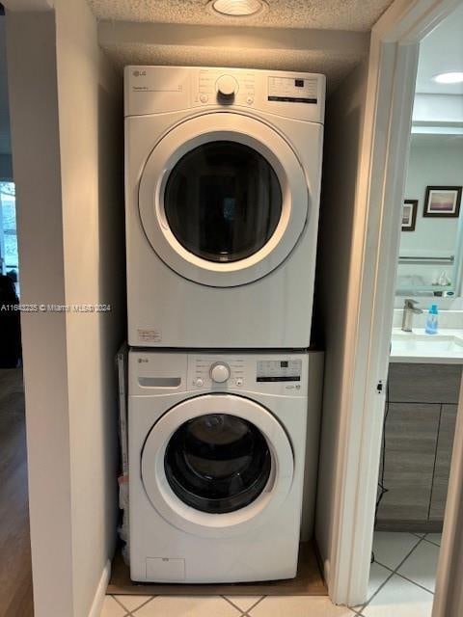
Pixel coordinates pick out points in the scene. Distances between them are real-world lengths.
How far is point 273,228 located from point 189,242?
0.29m

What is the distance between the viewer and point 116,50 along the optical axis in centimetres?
153

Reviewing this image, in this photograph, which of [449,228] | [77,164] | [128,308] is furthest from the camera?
[449,228]

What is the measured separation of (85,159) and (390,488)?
5.91 feet

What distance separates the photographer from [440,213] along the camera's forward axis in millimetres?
2342

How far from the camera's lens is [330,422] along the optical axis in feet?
6.05

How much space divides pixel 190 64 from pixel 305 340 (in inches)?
42.1

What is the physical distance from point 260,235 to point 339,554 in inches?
47.2

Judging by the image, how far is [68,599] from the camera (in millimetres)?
1363

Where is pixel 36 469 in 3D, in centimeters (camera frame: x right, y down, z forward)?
(-55, 45, 130)

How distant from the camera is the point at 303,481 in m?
1.87

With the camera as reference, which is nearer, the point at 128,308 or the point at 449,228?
the point at 128,308

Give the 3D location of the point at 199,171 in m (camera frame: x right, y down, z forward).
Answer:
(-0.11, -0.46, 1.55)

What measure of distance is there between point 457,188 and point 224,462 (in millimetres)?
1745

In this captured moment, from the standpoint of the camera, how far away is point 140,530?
5.65 feet

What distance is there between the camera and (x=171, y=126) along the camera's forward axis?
1480 mm

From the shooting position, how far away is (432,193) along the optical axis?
232 centimetres

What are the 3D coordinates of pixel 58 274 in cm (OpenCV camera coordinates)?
(-45, -9, 121)

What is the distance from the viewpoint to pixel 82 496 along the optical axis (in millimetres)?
1440

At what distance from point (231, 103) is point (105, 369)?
1.01m

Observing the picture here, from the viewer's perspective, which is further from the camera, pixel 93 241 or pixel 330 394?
pixel 330 394

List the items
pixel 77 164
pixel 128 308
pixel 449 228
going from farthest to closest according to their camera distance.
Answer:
pixel 449 228 → pixel 128 308 → pixel 77 164

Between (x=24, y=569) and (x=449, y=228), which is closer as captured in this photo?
(x=24, y=569)
